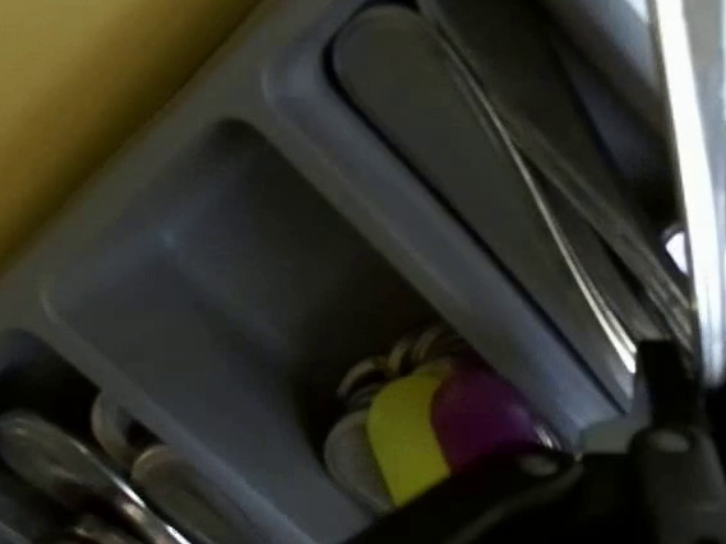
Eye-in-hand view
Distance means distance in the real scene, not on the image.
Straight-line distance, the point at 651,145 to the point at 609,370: 4.8cm.
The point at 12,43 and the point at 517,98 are 11.1cm apart.
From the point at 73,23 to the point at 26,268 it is 5.7cm.
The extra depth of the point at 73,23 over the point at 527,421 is 2.9cm.
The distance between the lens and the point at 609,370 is 18.9cm.
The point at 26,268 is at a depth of 19.4cm.
